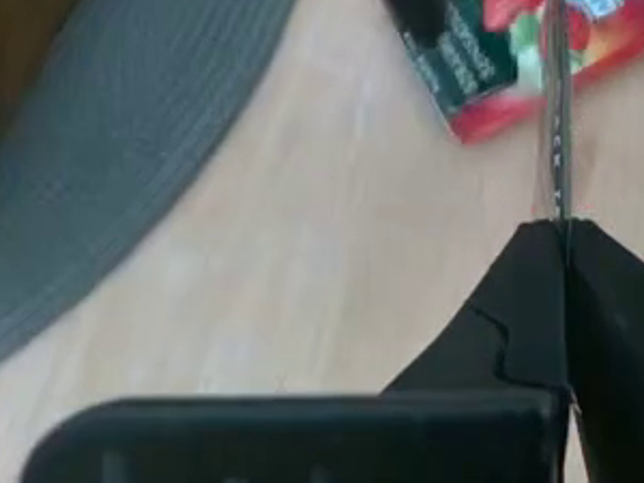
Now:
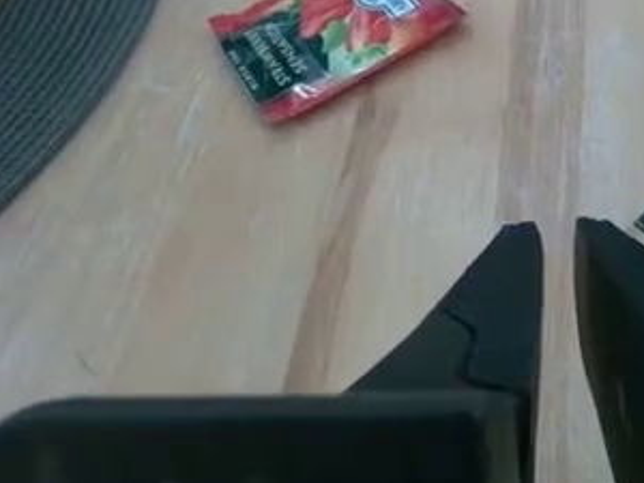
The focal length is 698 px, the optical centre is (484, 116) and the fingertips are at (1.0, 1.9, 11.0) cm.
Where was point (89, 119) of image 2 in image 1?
[254, 93]
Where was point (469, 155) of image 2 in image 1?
out of view
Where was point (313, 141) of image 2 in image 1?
[504, 166]
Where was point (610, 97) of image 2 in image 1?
out of view
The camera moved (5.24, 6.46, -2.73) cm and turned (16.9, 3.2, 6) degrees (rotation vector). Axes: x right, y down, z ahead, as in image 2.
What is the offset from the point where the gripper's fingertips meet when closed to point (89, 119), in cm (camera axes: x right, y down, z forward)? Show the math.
Same point in image 1: (254, 93)
Lens distortion: small
Corrected for the turn = (254, 93) rotated by (-16.9, -3.2, -6) degrees = (209, 333)
Disparity in y = 333 - 119 = 214 px
Pixels from centre = 333 - 116 = 217 px
Depth = (focal length · move down - pixels from centre · move ahead) / disparity = (698 · 6.46 - 217 · (-2.73)) / 214 = (4509.08 - (-592.41)) / 214 = 5101.49 / 214 = 23.8 cm
Right of the camera = (x - centre x) · depth / focal length = (89 - 484) · 23.8 / 698 = -13.5 cm
Down from the camera = (y - centre y) · depth / focal length = (119 - 116) · 23.8 / 698 = 0.1 cm
From the fingertips = (right, down, depth) - fingertips = (-13.5, 0.1, 23.8) - (1.0, 1.9, 11.0) = (-14.5, -1.8, 12.8) cm
Between the fingers? no
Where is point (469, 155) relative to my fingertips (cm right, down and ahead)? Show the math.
Same point in image 1: out of view, so can't triangulate
Depth by eye ≈ 20.6 cm
Right of the camera = (x - centre x) · depth / focal length = (469 - 484) · 20.6 / 698 = -0.4 cm
Down from the camera = (y - centre y) · depth / focal length = (155 - 116) · 20.6 / 698 = 1.2 cm
From the fingertips = (right, down, depth) - fingertips = (-0.4, 1.2, 20.6) - (1.0, 1.9, 11.0) = (-1.4, -0.7, 9.6) cm
Between the fingers? no
